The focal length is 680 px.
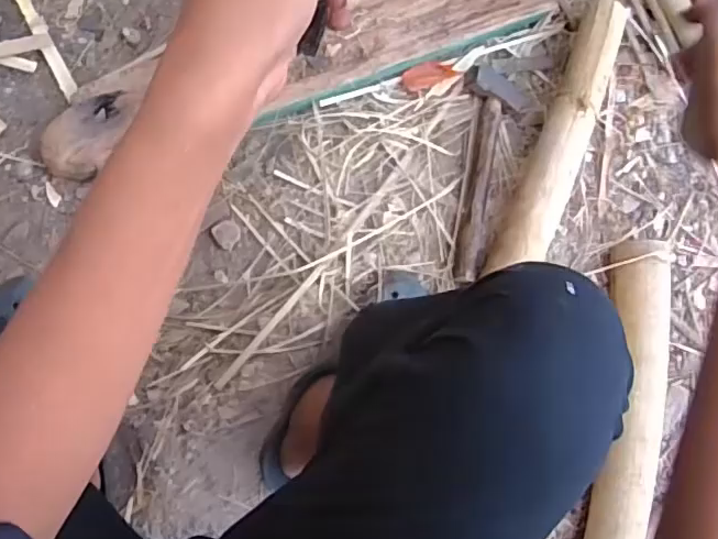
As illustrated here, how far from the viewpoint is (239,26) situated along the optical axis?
22.5cm

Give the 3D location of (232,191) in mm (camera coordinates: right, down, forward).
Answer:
(-145, -89, 763)

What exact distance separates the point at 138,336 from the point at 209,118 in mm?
97

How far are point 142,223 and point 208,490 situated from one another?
0.58 metres

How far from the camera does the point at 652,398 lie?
2.645 ft

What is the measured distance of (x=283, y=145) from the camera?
795 mm

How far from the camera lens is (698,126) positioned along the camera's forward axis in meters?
0.39

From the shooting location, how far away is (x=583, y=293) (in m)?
0.32

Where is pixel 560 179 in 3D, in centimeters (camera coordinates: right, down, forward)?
(25.8, -10.5, 81.3)

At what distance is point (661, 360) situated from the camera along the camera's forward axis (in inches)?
32.42

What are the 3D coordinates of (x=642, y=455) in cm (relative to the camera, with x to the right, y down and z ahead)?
(38.3, 22.6, 79.5)

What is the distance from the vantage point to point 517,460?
0.999 ft

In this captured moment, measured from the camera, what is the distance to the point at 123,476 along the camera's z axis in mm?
705

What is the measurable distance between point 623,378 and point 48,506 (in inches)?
11.29

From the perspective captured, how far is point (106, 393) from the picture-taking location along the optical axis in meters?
0.27
